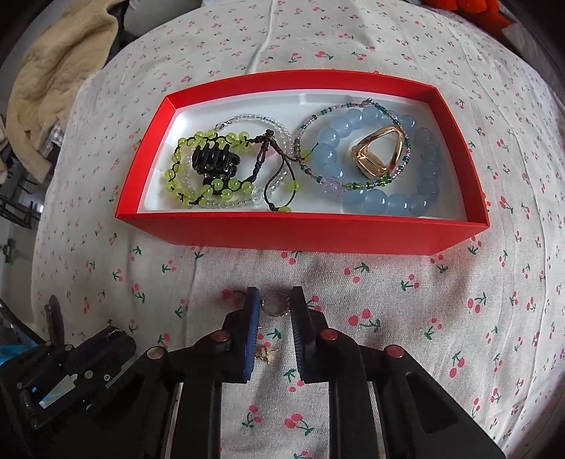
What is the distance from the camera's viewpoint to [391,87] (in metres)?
0.094

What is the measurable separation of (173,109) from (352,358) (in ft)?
0.580

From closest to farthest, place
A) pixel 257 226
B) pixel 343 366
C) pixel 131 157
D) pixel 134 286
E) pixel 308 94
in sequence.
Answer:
pixel 343 366, pixel 257 226, pixel 308 94, pixel 134 286, pixel 131 157

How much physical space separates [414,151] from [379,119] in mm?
26

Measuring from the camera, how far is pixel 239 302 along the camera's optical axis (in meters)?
0.126

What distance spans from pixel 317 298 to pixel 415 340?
67 millimetres

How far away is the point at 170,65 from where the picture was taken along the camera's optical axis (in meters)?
0.220

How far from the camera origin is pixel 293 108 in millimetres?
114

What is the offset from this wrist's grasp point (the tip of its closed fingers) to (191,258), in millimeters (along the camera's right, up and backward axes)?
(-58, 23, -9)

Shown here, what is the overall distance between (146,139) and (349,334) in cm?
16.7

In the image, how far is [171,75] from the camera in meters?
0.208

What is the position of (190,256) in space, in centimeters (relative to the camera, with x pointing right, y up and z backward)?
(-5.8, -1.2, -13.8)

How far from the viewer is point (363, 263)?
11.7 cm

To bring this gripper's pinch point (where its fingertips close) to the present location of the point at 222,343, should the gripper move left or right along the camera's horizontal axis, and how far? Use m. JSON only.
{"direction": "left", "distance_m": 0.021}

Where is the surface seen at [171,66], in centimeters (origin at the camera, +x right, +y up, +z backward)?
(-15.7, 25.8, -21.9)

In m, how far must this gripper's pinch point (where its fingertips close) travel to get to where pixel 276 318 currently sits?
0.014

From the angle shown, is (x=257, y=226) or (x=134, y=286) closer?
(x=257, y=226)

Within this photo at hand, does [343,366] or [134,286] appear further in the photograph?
[134,286]

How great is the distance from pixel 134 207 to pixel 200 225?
0.158ft

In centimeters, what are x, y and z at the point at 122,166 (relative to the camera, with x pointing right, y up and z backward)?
(-16.0, 7.5, -17.4)

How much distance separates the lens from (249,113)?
118 mm

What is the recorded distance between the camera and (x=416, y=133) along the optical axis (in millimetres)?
92

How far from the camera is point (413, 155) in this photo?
0.092m

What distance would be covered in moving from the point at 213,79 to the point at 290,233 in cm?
20.7

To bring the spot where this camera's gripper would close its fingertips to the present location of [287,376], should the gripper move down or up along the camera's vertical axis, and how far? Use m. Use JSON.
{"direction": "down", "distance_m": 0.045}

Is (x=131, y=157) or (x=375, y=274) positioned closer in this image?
(x=375, y=274)

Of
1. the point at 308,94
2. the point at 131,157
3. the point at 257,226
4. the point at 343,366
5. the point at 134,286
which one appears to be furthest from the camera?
the point at 131,157
